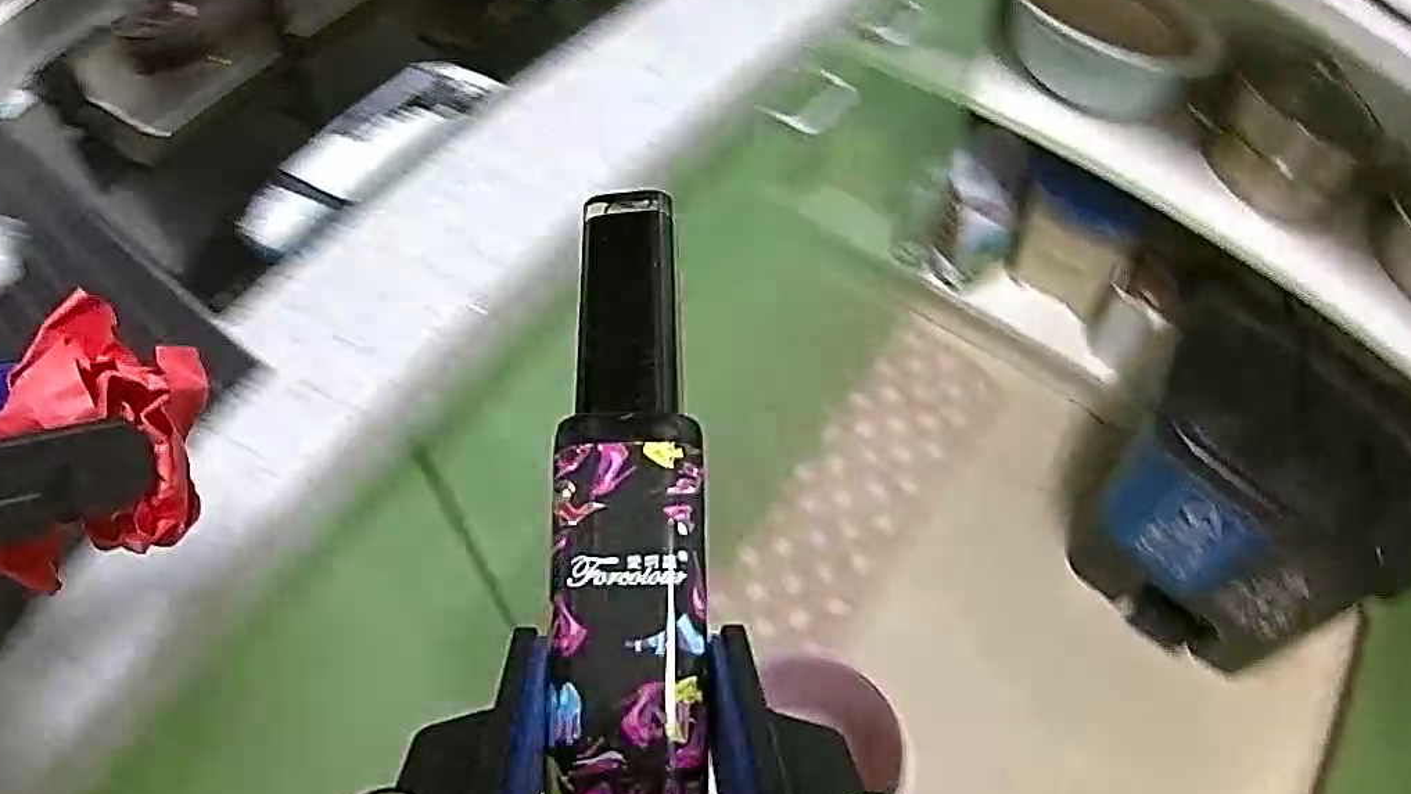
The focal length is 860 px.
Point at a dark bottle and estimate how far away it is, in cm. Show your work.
Position in the image: (624, 701)
Edges: (552, 588), (706, 590)
Size in the image = sqrt((706 - 552)^2 + (590 - 588)^2) = 154 px
True size: about 2.1 cm
Distance = focal length * true size / size in the image = 860 * 2.1 / 154 = 11.7 cm
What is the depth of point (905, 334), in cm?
128.8
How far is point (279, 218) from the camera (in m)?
0.374
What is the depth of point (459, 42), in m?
0.445
